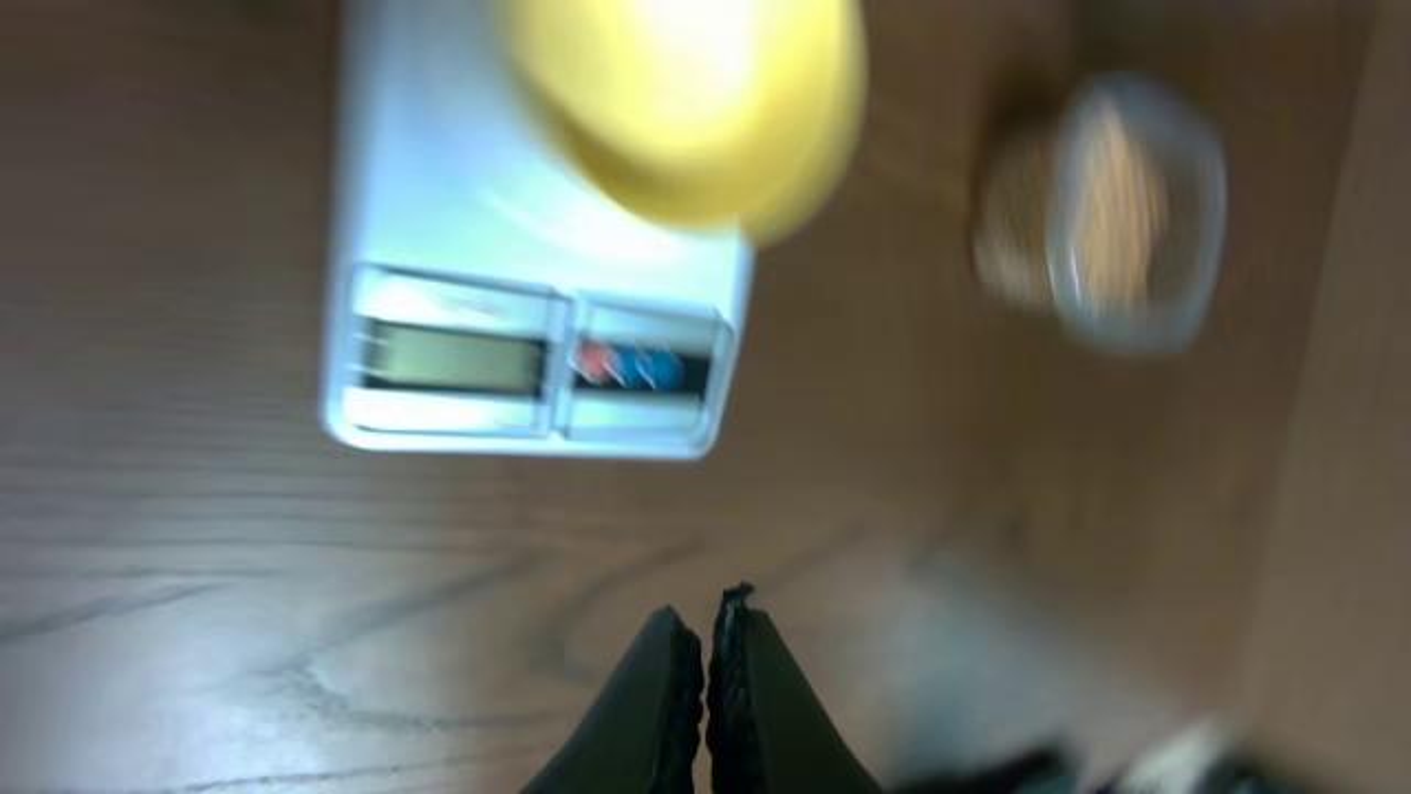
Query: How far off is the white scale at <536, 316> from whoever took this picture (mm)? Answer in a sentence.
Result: The distance between the lens and the white scale at <536, 316> is 259 mm.
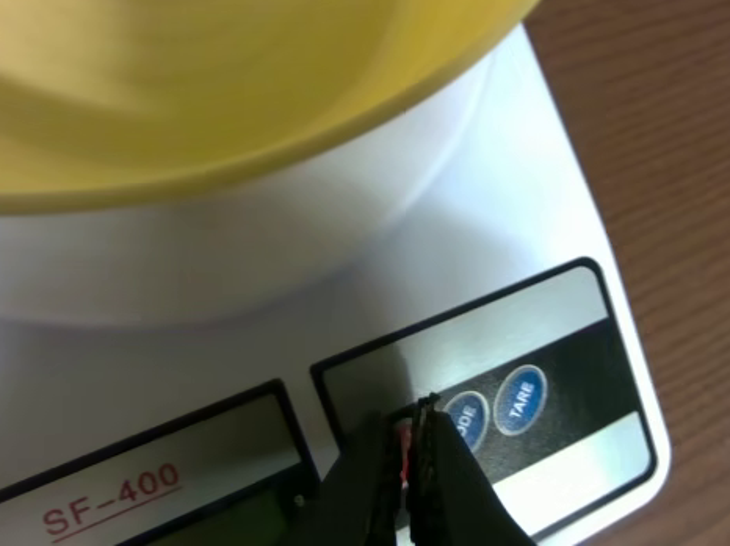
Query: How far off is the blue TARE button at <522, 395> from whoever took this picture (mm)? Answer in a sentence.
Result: The distance between the lens and the blue TARE button at <522, 395> is 110 mm.
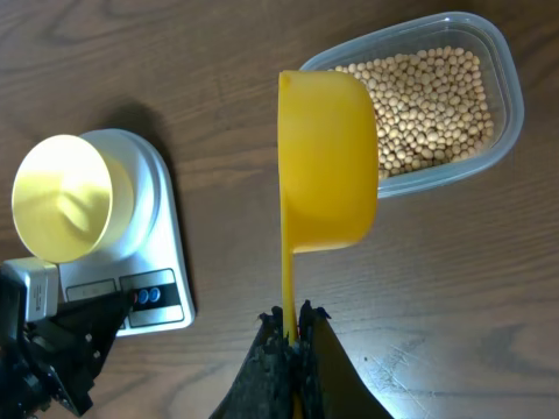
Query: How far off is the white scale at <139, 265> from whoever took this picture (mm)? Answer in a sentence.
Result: The distance between the lens and the white scale at <139, 265> is 388 mm.
